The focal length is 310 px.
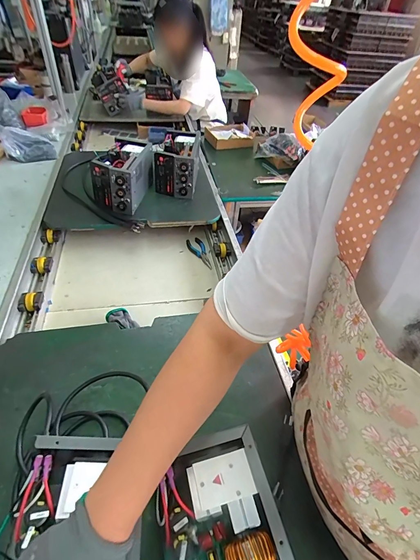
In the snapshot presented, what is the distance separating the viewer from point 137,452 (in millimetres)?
309

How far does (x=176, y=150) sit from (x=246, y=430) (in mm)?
1097

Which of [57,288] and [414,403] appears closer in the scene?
[414,403]

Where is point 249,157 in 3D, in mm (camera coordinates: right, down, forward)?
(199, -617, 1564)

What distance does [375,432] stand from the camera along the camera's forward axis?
0.712ft

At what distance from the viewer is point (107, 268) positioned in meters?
0.980

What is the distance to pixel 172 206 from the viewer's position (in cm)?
113.7

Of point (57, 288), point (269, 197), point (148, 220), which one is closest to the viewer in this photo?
point (57, 288)

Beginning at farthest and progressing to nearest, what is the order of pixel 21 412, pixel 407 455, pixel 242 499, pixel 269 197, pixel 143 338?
pixel 269 197
pixel 143 338
pixel 21 412
pixel 242 499
pixel 407 455

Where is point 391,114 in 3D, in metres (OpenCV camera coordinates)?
(0.111, -0.101, 0.190)

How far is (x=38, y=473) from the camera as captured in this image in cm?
37.5

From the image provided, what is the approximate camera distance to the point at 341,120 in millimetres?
240

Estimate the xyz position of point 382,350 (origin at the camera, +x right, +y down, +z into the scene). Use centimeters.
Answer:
(10.4, 4.2, 18.7)

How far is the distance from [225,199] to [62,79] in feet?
5.932

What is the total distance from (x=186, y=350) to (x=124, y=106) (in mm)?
1836

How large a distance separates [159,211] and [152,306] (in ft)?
1.252

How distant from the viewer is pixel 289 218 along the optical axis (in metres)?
0.266

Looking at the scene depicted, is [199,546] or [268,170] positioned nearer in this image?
[199,546]

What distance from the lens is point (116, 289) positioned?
0.921 m

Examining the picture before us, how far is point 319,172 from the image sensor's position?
0.234 meters

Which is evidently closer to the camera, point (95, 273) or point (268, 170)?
point (95, 273)

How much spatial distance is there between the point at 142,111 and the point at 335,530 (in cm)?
203.4

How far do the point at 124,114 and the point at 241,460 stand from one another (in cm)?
186.0
